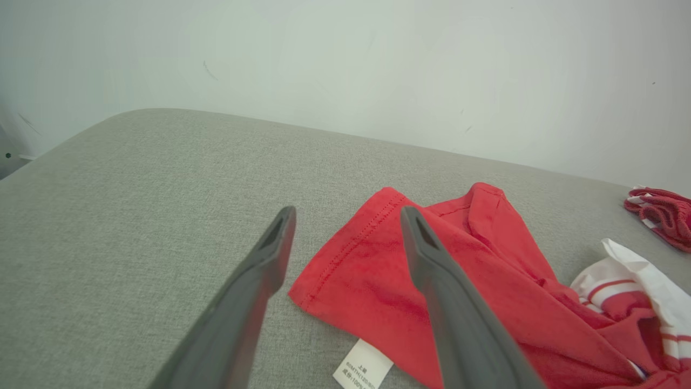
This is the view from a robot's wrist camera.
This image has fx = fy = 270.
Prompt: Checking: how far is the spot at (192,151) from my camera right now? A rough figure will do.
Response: about 29 centimeters

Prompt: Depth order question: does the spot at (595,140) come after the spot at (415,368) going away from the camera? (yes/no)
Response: yes

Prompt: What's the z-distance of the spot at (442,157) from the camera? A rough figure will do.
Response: about 41 centimeters

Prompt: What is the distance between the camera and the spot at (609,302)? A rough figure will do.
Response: about 17 centimeters

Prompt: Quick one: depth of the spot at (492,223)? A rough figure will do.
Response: about 25 centimeters

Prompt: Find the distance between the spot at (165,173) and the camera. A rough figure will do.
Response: about 25 centimeters

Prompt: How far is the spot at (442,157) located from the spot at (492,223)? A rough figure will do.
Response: about 17 centimeters

